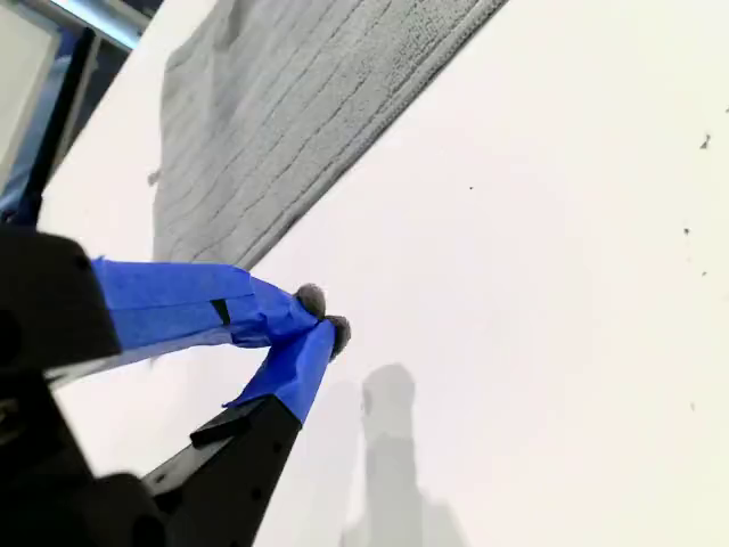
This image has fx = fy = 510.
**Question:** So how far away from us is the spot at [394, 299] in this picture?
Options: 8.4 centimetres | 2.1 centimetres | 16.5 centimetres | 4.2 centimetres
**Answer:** 16.5 centimetres

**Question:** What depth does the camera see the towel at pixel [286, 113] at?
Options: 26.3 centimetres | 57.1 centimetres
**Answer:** 26.3 centimetres

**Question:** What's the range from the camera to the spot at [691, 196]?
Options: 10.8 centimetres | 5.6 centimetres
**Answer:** 10.8 centimetres

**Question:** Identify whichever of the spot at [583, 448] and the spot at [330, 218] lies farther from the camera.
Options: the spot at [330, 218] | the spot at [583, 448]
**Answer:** the spot at [330, 218]

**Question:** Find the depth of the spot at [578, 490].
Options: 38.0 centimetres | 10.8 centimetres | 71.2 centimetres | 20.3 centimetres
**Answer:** 10.8 centimetres

